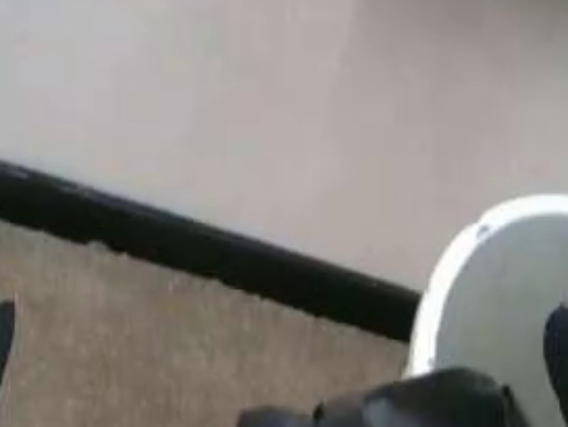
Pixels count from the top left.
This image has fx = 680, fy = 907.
Prompt: How far apart, point to point, are the bin at (x=519, y=269) and the surface at (x=134, y=217) (centimetres)? Return JSON.
Response: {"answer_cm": 39.8}

Prompt: Estimate how far the surface at (x=167, y=40) lies from the surface at (x=53, y=353) in the physical scene. (in centimetres) Return JSON.
Response: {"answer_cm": 22.8}

Prompt: How far from the camera would you say the surface at (x=350, y=17) is (centimetres)? Return JSON.
Response: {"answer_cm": 56.1}

Prompt: The bin at (x=519, y=269) closer than 19 cm to the lens? Return JSON.
Response: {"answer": false}

Prompt: How far apart are the surface at (x=548, y=94) and the surface at (x=125, y=294) in real space, point to point (centimetres)? Return JSON.
Response: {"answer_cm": 40.0}

Prompt: From this vantage point, how far off is the surface at (x=134, y=217) (centimetres)? Return JSON.
Response: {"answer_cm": 65.5}

Prompt: Distance of the surface at (x=53, y=353) from the lens (centimetres)? Return JSON.
Response: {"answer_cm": 58.1}

